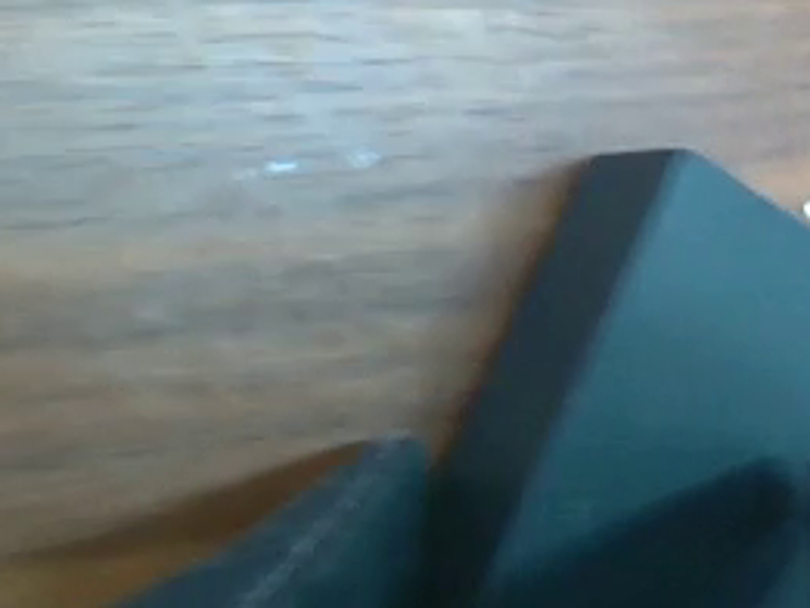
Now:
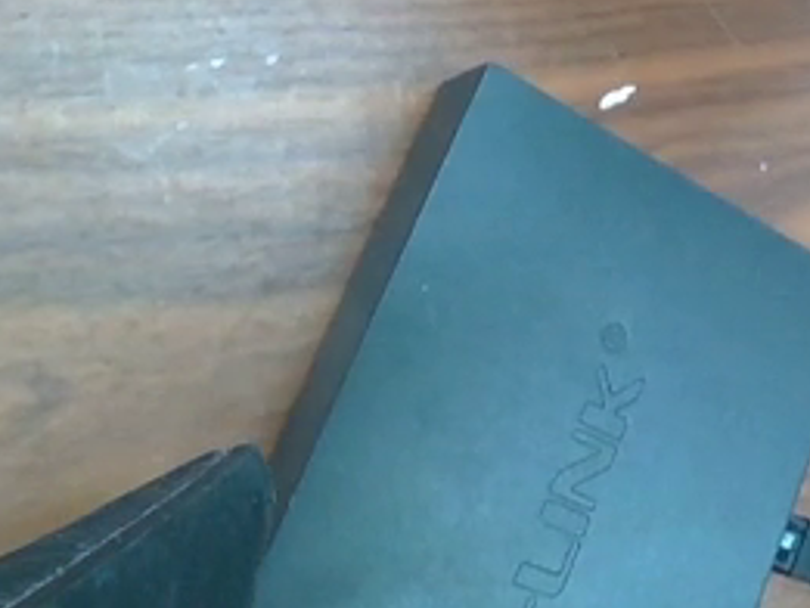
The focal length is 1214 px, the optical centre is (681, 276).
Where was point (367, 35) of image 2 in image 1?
[504, 120]
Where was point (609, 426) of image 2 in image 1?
out of view
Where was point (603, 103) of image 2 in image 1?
out of view
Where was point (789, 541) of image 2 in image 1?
out of view
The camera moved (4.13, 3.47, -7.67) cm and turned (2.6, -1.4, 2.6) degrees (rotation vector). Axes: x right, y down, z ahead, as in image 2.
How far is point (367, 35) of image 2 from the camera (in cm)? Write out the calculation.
In image 1: (504, 120)
Lens distortion: small
Without the rotation = (504, 120) rotated by (-2.6, 1.4, -2.6) degrees = (529, 184)
Parallax in x = 529 - 367 = 162 px
Pixels from centre = 529 - 681 = -152 px
Depth = (focal length × move right - pixels from centre × move ahead) / parallax = (1214 × 4.13 - (-152) × (-7.67)) / 162 = (5013.82 - 1165.84) / 162 = 3847.98 / 162 = 23.8 cm
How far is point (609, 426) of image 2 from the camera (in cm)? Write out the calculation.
In image 1: out of view, so can't triangulate
Depth by eye ≈ 23.2 cm
